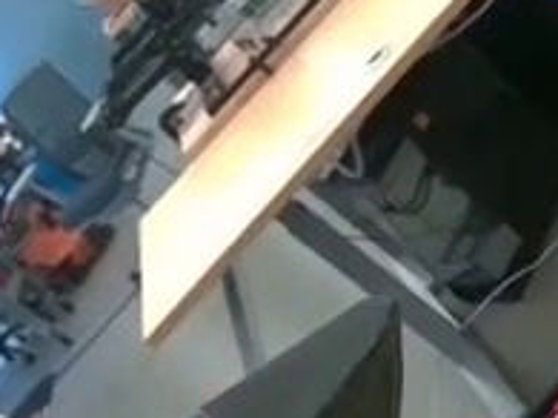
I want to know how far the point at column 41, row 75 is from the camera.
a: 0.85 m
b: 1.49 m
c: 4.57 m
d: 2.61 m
c
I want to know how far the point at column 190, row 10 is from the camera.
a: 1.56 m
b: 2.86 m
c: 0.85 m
b
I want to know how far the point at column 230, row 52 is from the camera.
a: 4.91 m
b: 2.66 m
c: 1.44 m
b
